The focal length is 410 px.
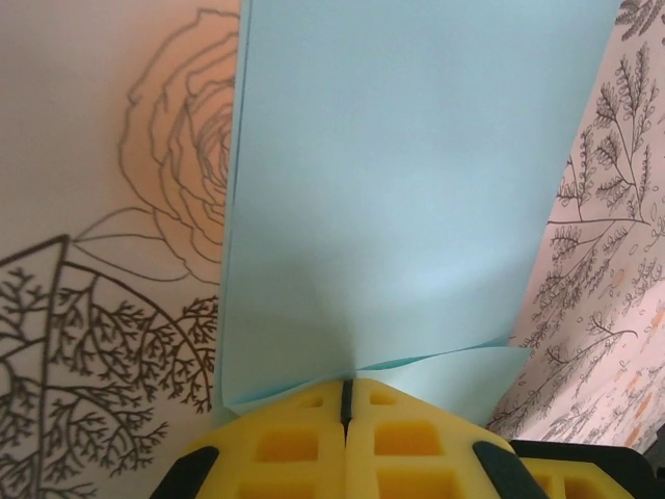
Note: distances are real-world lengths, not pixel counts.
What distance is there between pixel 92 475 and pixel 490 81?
0.104m

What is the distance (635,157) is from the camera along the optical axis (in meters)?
0.139

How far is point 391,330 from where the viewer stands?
0.095 meters

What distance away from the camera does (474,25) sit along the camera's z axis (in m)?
0.077

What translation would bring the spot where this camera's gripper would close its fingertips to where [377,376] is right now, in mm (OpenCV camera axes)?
(8, -4, 4)

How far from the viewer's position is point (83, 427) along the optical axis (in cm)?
6.2

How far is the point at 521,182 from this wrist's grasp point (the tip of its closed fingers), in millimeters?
70

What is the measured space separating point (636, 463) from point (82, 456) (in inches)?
5.45

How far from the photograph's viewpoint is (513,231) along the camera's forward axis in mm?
110

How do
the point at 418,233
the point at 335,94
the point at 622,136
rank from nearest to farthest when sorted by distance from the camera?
1. the point at 335,94
2. the point at 418,233
3. the point at 622,136

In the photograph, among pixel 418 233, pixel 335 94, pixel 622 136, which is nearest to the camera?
pixel 335 94

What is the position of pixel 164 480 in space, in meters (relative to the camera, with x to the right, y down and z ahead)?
(-0.024, 0.032, 0.055)

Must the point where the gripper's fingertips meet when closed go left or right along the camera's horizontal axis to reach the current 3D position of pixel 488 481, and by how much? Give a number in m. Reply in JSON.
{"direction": "right", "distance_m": 0.019}

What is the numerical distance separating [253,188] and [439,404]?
3.48 inches

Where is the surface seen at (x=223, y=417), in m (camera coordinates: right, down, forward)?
(-0.021, 0.032, 0.076)

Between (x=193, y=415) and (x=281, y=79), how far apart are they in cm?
5.9

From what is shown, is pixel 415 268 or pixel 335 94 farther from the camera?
pixel 415 268

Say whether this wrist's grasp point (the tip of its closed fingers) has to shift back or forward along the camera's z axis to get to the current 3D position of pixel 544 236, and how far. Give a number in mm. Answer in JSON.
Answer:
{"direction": "forward", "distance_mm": 29}

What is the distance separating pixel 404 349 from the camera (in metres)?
0.101

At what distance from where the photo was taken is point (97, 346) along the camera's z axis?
5.9 centimetres

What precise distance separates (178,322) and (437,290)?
0.202ft

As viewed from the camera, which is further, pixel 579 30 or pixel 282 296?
pixel 579 30

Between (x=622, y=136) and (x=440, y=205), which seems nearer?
(x=440, y=205)

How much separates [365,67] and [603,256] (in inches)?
5.29

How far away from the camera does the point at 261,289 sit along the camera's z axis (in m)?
0.071

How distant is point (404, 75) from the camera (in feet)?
0.238

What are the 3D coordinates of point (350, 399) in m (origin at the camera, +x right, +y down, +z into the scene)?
(0.003, 0.029, 0.078)
